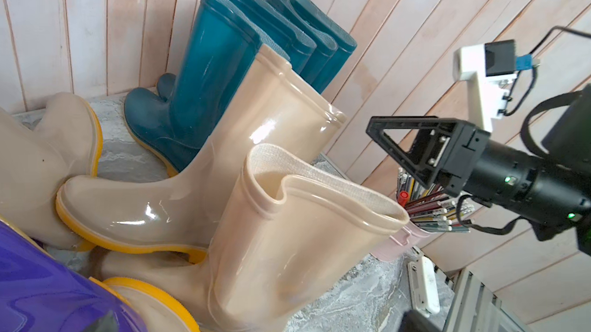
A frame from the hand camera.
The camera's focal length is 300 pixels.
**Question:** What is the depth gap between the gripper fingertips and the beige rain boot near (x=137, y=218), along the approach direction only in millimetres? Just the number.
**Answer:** 194

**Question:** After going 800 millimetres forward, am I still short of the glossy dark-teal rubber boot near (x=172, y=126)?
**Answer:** no

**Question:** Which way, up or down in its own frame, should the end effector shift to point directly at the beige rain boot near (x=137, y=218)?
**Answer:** down

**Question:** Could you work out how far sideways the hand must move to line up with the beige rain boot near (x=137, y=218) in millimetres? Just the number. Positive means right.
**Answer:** -129

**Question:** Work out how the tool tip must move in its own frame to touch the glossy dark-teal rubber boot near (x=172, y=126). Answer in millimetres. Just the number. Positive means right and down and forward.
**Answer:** -137, 87, 386

